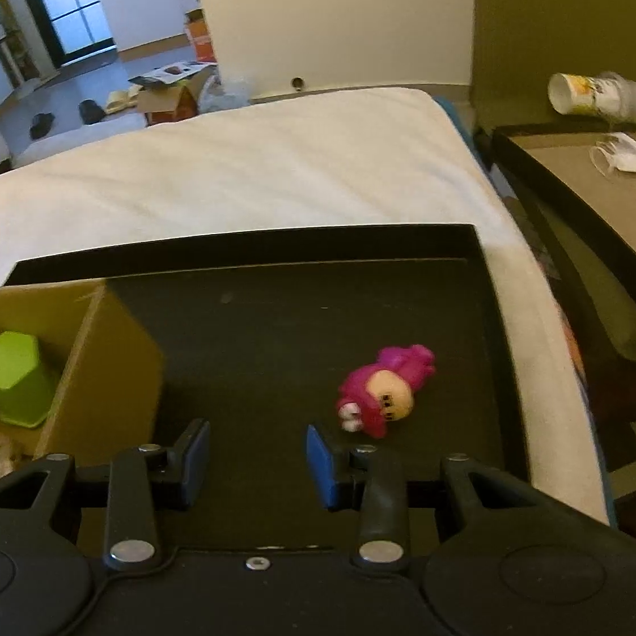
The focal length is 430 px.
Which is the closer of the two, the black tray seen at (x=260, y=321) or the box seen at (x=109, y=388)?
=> The box
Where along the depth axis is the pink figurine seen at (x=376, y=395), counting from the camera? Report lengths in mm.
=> 225mm
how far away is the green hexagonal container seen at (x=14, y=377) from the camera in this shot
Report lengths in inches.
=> 9.6in
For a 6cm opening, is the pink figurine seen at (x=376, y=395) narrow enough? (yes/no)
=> Yes
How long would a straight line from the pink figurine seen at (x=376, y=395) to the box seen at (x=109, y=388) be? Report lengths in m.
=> 0.142m
